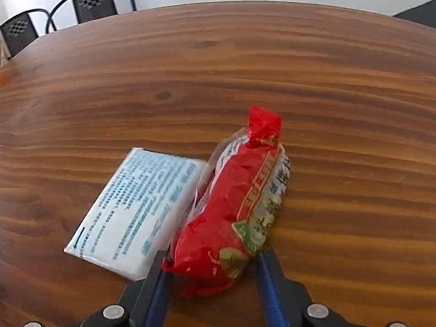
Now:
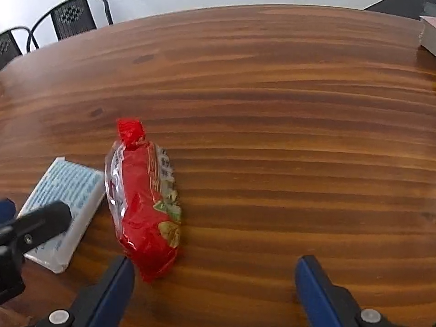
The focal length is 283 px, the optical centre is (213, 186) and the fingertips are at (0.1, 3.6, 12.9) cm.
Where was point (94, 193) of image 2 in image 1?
[190, 184]
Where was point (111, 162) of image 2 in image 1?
[221, 153]
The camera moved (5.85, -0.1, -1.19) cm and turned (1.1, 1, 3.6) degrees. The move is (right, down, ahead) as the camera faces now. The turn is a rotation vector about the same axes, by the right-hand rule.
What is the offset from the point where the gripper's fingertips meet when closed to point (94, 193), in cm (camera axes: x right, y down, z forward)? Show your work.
Same point in image 1: (190, 184)
Lens distortion: too large to triangulate
Depth: about 16.4 cm
Right of the camera: about -7.3 cm
Down from the camera: about 0.4 cm
Offset = (right, down, depth) - fingertips = (-7.3, 0.4, 16.4) - (0.1, 3.6, 12.9) = (-7.4, -3.2, 3.5) cm
Between the fingers? no
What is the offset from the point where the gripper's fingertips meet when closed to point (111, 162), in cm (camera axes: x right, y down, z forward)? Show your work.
Same point in image 1: (221, 153)
Lens distortion: small
Corrected for the turn = (221, 153) rotated by (-1.1, -1, -3.6) degrees = (214, 158)
Shift in x = 214 - 111 = 103 px
Pixels from centre = 214 - 213 = 1 px
Depth = (focal length * move right - pixels from centre * move ahead) / shift = (283 * 5.85 - 1 * (-1.19)) / 103 = (1655.55 - (-1.19)) / 103 = 1656.74 / 103 = 16.1 cm
Right of the camera: about -6.1 cm
Down from the camera: about -1.5 cm
Offset = (right, down, depth) - fingertips = (-6.1, -1.5, 16.1) - (0.1, 3.6, 12.9) = (-6.2, -5.1, 3.2) cm
Between the fingers? no
